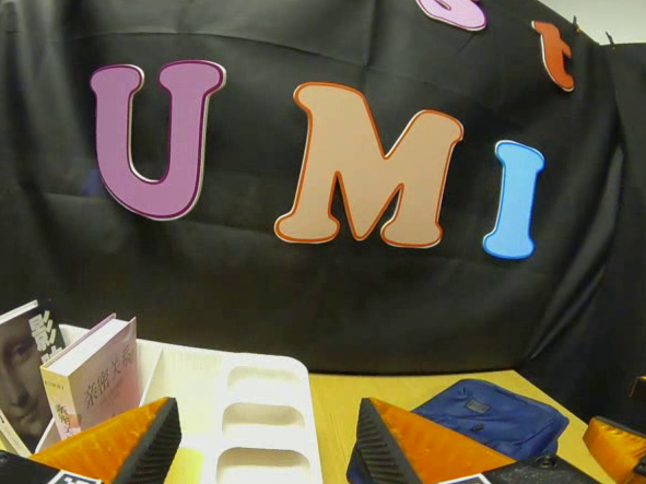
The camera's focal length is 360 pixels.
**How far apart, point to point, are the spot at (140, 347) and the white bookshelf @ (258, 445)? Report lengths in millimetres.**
208

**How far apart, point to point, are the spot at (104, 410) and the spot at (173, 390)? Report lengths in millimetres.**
119

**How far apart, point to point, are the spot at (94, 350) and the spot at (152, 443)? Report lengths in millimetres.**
234

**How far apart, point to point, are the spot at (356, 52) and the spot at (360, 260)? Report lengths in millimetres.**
421

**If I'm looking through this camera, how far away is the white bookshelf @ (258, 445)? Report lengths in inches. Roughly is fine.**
10

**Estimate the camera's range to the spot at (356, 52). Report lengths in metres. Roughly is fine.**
0.52

